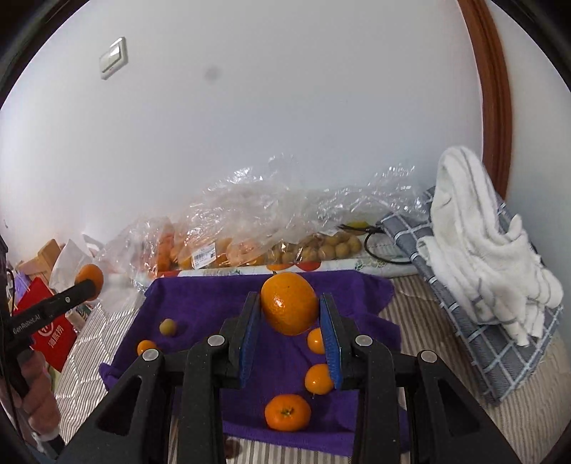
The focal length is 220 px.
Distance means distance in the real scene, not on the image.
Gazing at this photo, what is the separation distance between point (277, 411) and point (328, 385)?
54mm

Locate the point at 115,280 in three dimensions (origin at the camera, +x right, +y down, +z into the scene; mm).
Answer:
(-409, 88, 393)

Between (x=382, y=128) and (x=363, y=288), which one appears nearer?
(x=363, y=288)

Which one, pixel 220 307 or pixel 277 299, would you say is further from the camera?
pixel 220 307

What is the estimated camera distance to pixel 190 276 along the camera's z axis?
1.092 feet

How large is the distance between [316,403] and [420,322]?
160mm

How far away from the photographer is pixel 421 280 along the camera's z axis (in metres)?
0.28

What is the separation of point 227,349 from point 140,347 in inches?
10.23

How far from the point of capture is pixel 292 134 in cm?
35.7

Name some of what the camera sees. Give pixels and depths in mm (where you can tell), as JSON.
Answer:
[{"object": "red packet", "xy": [48, 332]}, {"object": "purple towel", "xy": [213, 306], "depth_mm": 309}, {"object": "wall switch", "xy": [113, 58]}]

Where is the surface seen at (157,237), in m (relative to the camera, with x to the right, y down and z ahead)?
(-0.270, -0.012, 0.391)

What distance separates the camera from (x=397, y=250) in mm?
306

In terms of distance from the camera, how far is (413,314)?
0.24m

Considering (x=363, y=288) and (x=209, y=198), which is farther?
(x=209, y=198)

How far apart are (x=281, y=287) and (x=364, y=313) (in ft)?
0.47

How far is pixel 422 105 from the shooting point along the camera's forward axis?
0.984 ft

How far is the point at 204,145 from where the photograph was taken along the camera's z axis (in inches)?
14.58

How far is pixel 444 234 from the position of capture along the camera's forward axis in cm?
23.5
